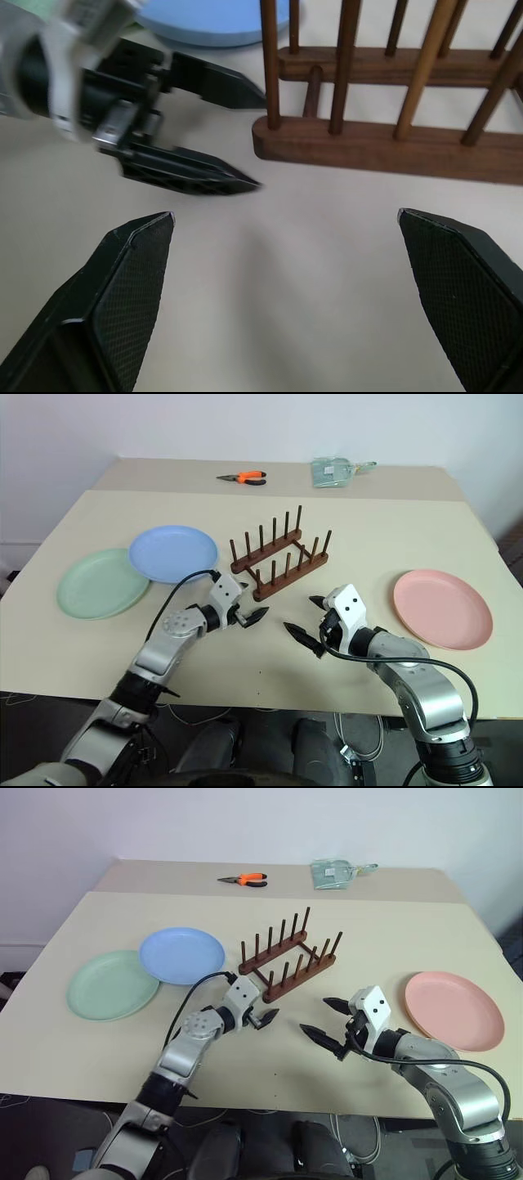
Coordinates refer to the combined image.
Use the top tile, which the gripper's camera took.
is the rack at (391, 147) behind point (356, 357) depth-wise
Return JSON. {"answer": true}
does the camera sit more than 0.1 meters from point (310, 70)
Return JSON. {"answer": true}
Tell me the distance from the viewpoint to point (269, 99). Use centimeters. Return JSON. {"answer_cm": 18.9}
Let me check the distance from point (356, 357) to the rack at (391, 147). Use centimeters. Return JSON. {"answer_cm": 11.5}
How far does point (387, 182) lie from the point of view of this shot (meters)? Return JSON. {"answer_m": 0.184}
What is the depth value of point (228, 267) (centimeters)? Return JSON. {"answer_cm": 15.9}
